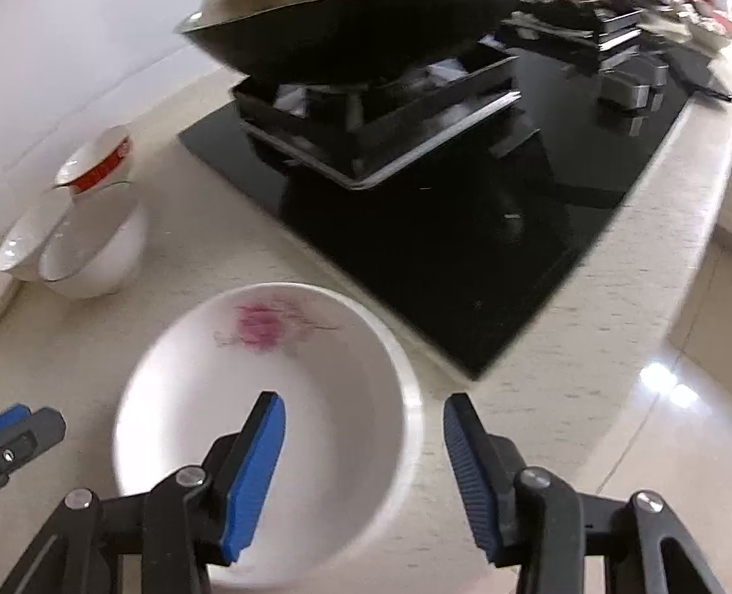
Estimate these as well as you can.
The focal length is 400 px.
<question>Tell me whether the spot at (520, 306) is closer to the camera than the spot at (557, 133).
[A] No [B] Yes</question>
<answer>B</answer>
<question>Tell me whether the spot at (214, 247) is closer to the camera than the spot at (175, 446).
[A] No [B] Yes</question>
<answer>A</answer>
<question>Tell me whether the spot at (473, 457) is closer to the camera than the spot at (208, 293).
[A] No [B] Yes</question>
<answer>B</answer>
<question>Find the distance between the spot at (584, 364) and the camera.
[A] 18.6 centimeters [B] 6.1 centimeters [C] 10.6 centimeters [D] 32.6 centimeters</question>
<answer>A</answer>
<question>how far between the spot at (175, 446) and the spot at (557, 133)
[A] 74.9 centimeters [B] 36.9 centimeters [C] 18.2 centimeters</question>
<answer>B</answer>
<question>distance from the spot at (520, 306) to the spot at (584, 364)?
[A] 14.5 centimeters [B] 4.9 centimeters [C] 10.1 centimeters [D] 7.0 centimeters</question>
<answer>B</answer>
